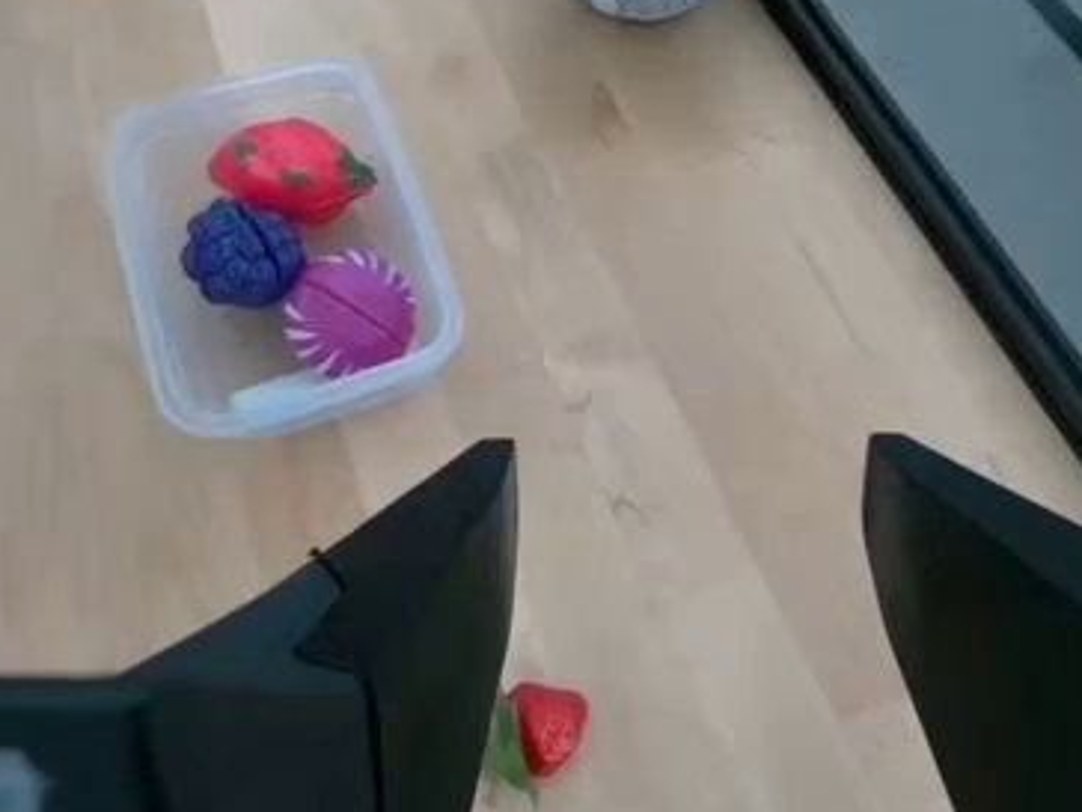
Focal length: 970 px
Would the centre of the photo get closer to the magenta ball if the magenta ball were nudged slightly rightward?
yes
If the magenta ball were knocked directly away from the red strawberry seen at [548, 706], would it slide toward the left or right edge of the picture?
left
